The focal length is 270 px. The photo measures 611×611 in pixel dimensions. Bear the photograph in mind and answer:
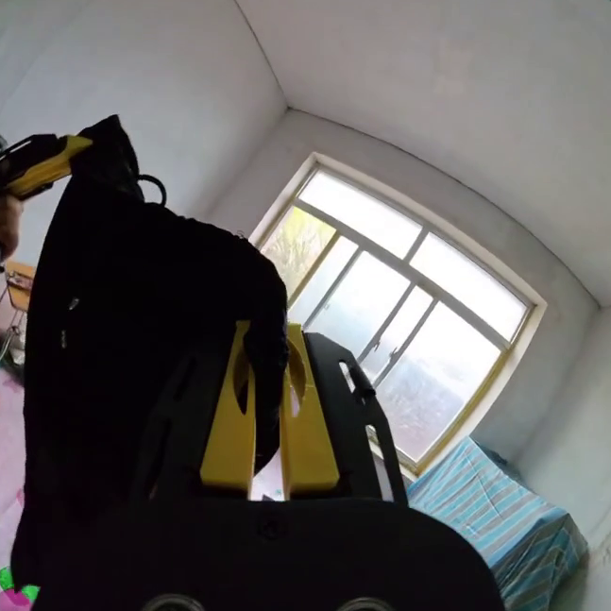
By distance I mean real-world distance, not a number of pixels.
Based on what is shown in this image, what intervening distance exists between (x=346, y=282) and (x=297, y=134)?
1.508 meters

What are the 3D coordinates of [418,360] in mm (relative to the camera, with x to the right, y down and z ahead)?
(940, 433, 2067)

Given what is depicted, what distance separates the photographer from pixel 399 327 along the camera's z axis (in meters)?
2.117

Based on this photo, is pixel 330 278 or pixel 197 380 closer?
pixel 197 380

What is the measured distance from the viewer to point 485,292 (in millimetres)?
2035

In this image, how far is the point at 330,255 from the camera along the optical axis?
2.335 meters

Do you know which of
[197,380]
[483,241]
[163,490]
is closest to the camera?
[163,490]

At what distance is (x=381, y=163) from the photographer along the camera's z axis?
2.107 meters

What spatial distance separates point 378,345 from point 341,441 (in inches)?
85.38

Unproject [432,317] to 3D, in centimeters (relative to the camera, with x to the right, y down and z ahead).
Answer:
(105.2, 9.1, 208.7)

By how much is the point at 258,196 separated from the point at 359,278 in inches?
45.80

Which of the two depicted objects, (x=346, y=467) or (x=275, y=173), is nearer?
(x=346, y=467)

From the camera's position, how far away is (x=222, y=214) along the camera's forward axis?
2343 millimetres

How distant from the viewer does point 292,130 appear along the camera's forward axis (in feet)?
7.560

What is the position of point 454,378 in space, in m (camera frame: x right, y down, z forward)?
(1.265, 0.580, 2.006)

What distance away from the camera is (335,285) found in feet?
7.492

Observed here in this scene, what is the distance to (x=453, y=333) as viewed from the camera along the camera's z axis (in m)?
2.046

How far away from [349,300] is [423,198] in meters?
1.060

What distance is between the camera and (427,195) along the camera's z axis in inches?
79.22

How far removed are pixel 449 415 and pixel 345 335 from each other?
44.75 inches

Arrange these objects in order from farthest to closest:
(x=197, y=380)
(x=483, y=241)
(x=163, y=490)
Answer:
(x=483, y=241)
(x=197, y=380)
(x=163, y=490)

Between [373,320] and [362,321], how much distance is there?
94 mm

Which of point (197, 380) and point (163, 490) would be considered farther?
point (197, 380)
